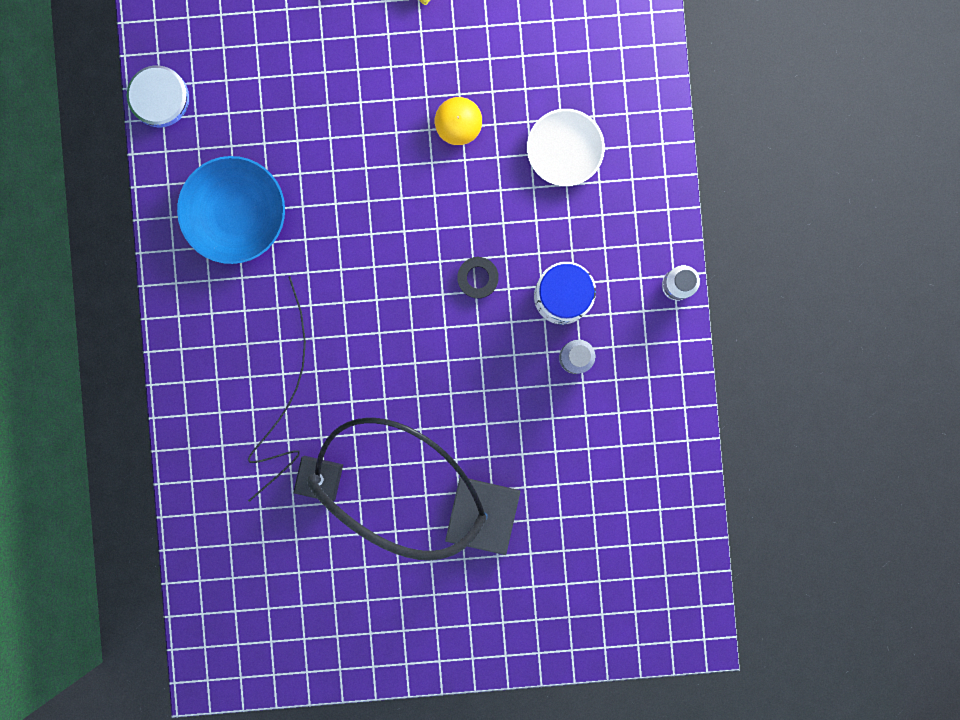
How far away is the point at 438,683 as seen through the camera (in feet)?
8.565

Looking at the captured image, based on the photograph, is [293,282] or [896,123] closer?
[293,282]

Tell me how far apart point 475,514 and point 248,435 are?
34.8 centimetres

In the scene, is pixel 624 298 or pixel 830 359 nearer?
pixel 624 298

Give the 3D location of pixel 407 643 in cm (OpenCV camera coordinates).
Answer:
(-10.4, 40.8, 261.2)

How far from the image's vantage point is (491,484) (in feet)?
8.497

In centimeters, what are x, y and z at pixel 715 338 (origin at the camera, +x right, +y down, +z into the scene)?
(43.6, -4.0, 336.2)

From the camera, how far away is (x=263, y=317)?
2.620 m

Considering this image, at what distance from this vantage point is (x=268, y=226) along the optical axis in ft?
8.559

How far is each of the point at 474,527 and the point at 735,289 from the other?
1.031 meters

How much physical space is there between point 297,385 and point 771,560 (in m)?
1.141

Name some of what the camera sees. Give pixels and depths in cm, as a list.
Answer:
- bowl (565, 147): 262.0 cm
- jar (564, 293): 247.6 cm

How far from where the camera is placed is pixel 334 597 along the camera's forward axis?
2.613 meters

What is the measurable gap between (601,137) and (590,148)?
3.1 centimetres

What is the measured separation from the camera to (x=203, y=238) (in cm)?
260.3

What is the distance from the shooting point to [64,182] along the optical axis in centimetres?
336.5

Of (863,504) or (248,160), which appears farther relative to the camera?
(863,504)

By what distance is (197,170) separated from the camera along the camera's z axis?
2573 millimetres
